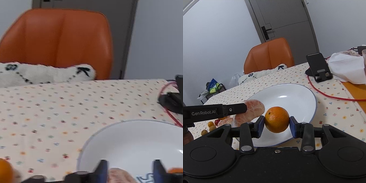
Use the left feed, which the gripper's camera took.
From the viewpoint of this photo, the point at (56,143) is thirty centimetres away.
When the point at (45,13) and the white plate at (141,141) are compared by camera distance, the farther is the point at (45,13).
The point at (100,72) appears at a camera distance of sixty-nine centimetres.
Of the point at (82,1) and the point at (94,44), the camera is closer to the point at (94,44).
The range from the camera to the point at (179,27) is one hundred fifteen centimetres.
